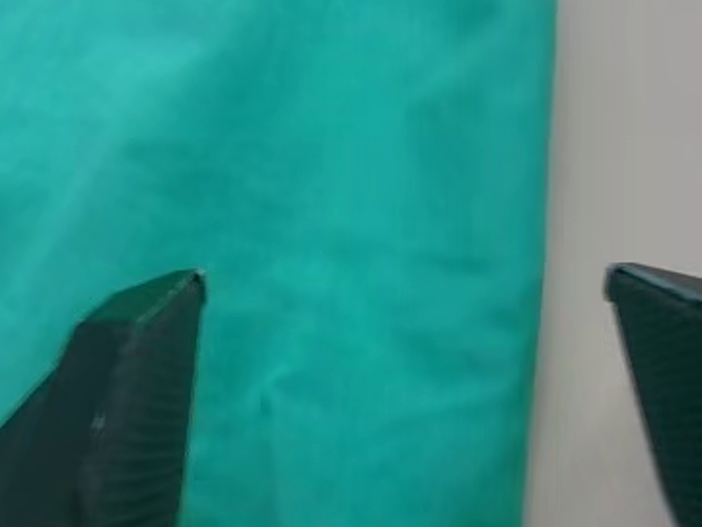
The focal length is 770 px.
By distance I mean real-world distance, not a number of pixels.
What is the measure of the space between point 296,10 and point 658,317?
0.100 metres

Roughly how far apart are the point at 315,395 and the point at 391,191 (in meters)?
0.038

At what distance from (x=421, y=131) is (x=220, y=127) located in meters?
0.037

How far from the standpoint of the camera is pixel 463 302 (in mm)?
127

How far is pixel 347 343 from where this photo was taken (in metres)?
0.125

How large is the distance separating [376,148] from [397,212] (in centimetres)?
1.4

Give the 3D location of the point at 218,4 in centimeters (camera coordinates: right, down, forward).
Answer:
(-2.7, -5.3, 15.3)

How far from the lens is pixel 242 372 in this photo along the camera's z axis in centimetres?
12.4

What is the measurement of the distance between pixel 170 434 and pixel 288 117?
0.263ft

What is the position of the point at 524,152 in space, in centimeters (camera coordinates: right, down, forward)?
(3.1, -2.0, 13.8)

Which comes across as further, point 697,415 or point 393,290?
point 393,290

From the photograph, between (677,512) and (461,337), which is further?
(461,337)

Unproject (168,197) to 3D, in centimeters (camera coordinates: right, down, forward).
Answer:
(-2.9, -1.0, 12.0)

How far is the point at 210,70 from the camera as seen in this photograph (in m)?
0.145

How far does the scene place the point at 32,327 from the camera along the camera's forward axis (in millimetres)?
130

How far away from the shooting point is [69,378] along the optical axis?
68 mm

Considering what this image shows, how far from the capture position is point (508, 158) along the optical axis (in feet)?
0.448

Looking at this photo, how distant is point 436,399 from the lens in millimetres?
121

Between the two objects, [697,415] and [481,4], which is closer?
[697,415]

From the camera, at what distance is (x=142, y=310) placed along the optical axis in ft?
0.257
